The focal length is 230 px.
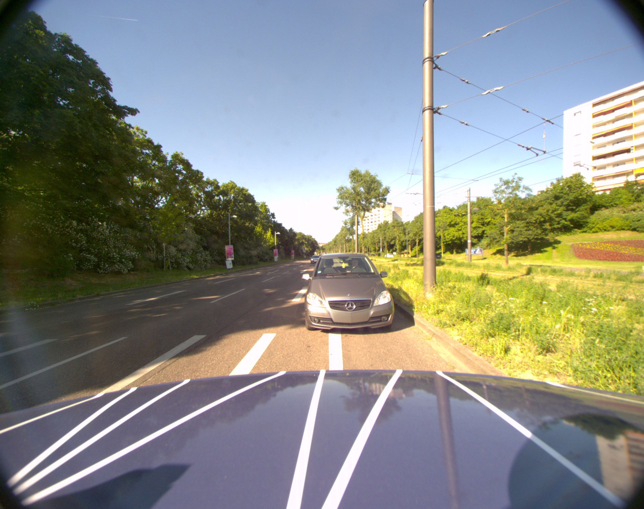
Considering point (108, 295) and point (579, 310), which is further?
point (108, 295)

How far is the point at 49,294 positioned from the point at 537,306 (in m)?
17.9

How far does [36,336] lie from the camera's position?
5.33 meters

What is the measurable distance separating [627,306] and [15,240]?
2385 cm

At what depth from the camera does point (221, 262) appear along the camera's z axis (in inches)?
1120

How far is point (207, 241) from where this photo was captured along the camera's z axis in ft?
106

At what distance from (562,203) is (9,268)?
2325 inches

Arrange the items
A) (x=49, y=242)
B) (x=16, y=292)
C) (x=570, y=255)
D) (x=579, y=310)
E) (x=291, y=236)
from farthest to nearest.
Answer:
(x=291, y=236) → (x=570, y=255) → (x=49, y=242) → (x=16, y=292) → (x=579, y=310)

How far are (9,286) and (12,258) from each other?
214 cm

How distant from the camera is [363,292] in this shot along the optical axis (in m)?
4.41

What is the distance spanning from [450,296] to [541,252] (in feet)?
133

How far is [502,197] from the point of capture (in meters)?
19.0

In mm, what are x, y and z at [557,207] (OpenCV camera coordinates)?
(36225, -7601, 35032)

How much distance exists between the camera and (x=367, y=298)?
4.26 m

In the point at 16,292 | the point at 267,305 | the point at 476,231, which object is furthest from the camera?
the point at 476,231

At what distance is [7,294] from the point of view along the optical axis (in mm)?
9305

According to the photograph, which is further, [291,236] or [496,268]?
[291,236]

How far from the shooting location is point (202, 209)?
97.6 ft

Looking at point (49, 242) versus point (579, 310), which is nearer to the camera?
point (579, 310)

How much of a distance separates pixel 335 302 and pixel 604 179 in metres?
93.4

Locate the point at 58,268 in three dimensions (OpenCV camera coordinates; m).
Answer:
(-13.52, 0.60, 11.56)

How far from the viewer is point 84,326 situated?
19.9ft

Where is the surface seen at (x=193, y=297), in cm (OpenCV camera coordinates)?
(-553, 174, 964)
